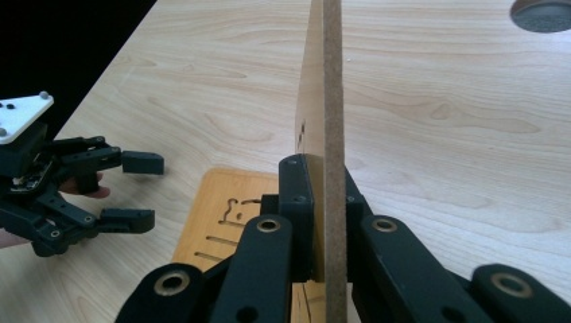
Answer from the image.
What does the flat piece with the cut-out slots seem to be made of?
Wood
Could you check which is nearer to the camera, the spot at (202, 90) or the spot at (426, 160)?
The spot at (426, 160).
The spot at (387, 171) is how far from the camera (inches)?
8.5 inches.
Is the wooden board at (331, 101) further back in the scene than the spot at (232, 63)? (Y/N)
N.
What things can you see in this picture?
Two black grippers, an upright panel, a slotted flat board, a table, part of a hand
How far does the spot at (278, 250) lie from the point of view of this shot (inches)?
2.5 inches.
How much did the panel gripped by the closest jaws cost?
Can't tell from the photo.
